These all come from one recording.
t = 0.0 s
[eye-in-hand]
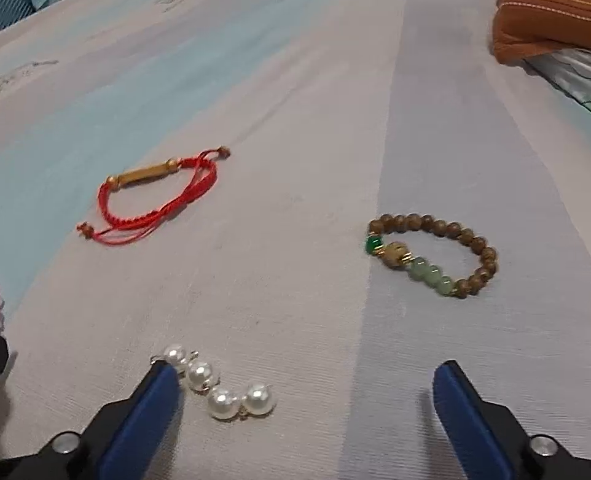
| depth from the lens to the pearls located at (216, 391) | 5 inches |
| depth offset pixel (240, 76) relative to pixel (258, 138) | 4 inches |
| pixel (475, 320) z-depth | 6 inches |
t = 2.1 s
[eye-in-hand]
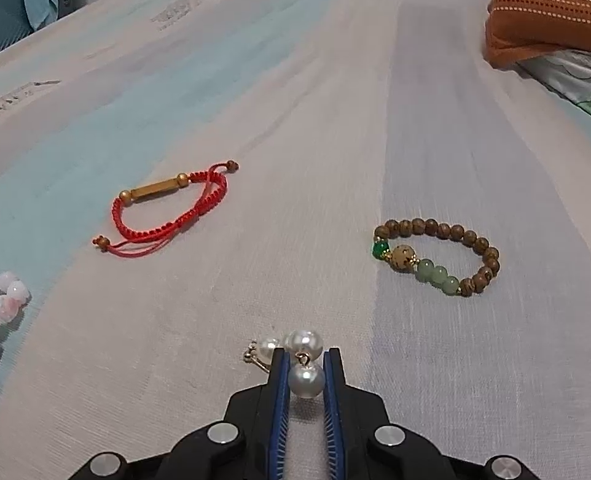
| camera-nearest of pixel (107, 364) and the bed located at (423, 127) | pixel (107, 364) |
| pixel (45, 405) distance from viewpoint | 5 inches |
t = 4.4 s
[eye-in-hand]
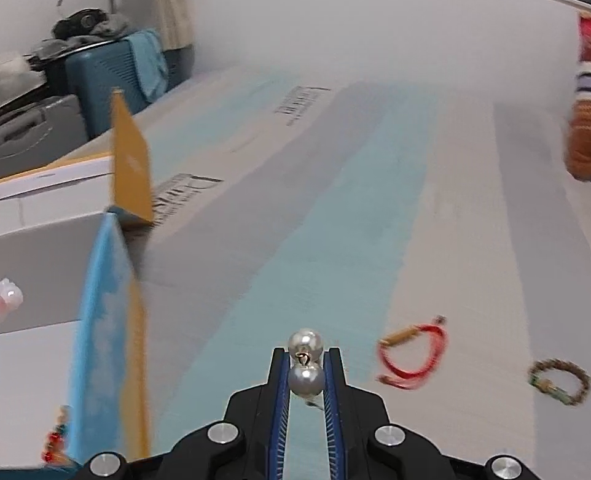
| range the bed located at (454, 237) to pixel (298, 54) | 38 inches |
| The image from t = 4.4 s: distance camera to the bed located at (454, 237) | 19 inches |
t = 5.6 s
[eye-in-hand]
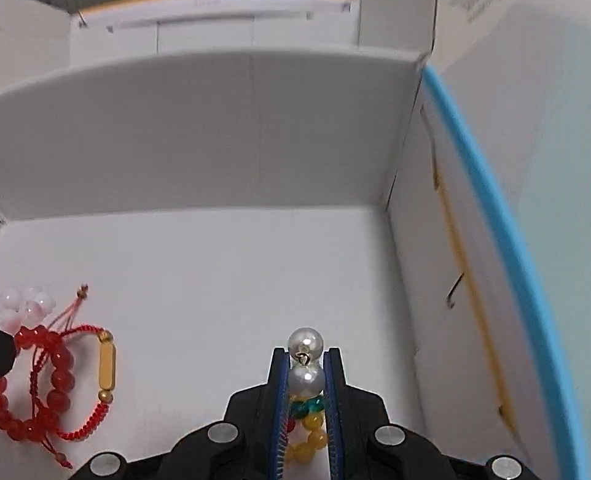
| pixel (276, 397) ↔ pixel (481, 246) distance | 4 inches |
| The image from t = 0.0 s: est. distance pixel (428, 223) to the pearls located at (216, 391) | 5 inches |
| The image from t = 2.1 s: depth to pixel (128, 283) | 6 inches |
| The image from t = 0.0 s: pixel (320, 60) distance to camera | 17 inches |
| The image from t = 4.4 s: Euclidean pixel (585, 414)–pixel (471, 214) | 14 inches |
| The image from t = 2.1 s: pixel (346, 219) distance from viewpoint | 8 inches |
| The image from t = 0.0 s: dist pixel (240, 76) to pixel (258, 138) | 6 inches |
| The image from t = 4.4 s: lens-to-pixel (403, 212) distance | 21 inches |
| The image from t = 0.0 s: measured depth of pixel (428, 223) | 7 inches |
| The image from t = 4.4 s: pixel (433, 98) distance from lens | 40 inches |
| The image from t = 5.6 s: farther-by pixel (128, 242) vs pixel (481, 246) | 5 inches |
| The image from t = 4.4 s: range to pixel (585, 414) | 9 inches |
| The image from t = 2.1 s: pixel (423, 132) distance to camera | 12 inches |
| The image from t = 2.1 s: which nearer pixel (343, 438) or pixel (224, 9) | pixel (343, 438) |
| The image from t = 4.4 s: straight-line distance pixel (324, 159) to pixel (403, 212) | 9 inches |
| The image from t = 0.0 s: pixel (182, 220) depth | 7 inches |
